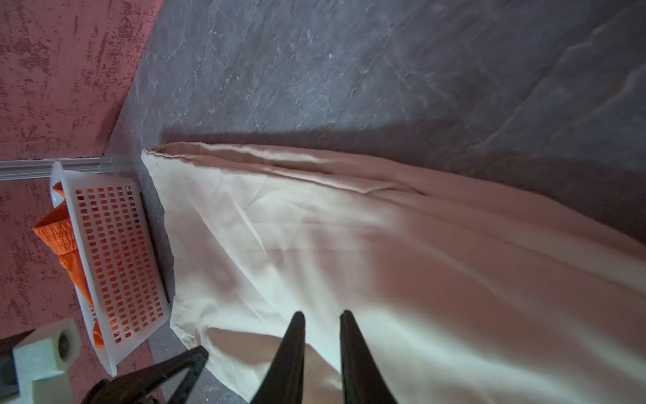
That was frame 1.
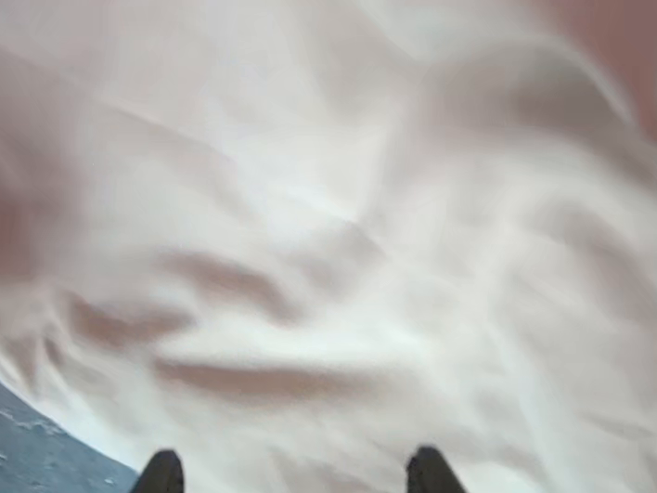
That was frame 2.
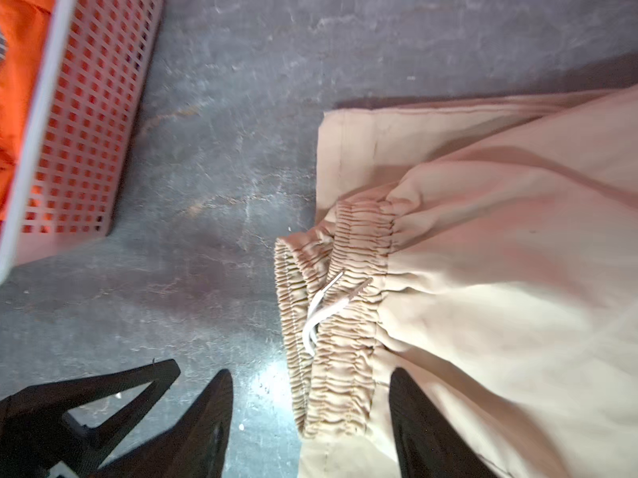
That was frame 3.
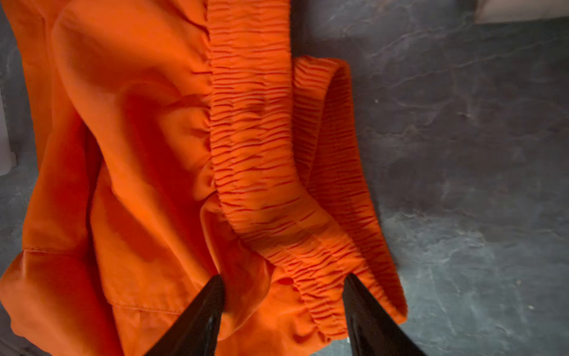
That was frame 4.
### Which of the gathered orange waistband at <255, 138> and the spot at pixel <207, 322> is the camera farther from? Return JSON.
{"value": "gathered orange waistband at <255, 138>"}

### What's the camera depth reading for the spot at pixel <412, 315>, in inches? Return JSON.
{"value_in": 5.2}

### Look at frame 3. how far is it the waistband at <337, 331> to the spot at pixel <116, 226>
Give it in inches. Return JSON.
{"value_in": 11.2}

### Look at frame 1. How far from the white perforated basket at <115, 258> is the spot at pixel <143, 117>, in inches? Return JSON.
{"value_in": 9.4}

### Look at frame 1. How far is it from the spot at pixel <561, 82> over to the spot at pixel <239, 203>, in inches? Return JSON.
{"value_in": 8.5}

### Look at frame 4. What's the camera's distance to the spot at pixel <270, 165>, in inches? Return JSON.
{"value_in": 3.9}

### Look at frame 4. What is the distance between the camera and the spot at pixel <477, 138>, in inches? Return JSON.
{"value_in": 4.3}

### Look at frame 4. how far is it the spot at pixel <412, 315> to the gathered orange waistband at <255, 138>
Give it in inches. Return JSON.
{"value_in": 5.8}

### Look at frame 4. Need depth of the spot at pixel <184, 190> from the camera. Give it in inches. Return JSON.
{"value_in": 4.4}

